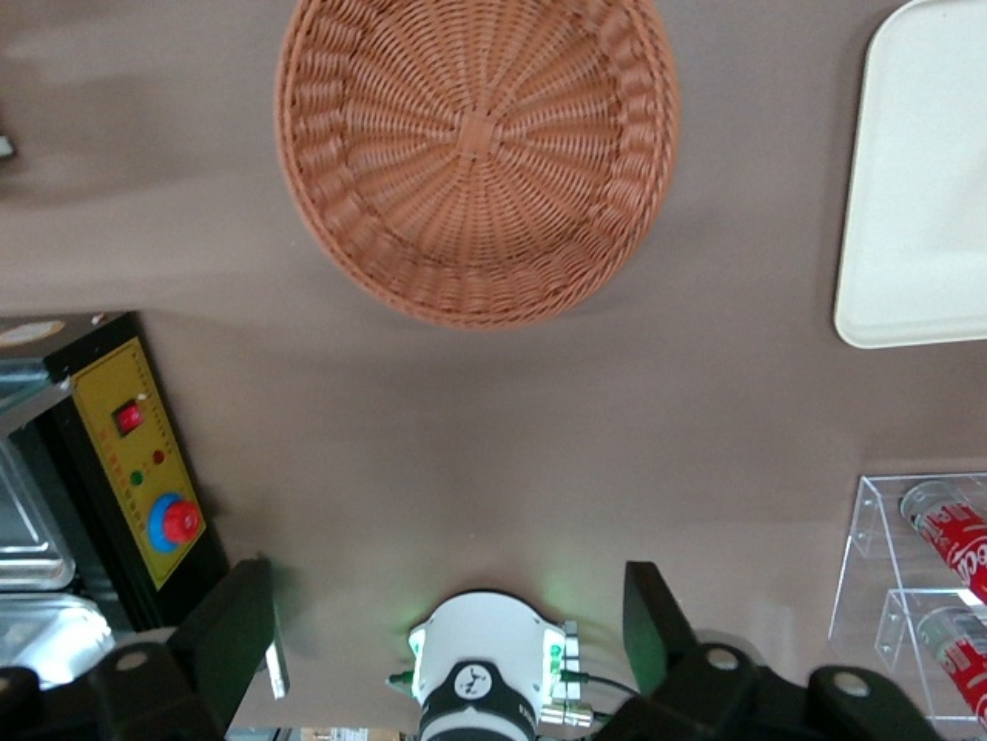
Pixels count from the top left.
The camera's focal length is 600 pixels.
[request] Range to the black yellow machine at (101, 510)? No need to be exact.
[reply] 0.53 m
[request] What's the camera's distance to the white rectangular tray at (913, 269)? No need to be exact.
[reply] 0.50 m
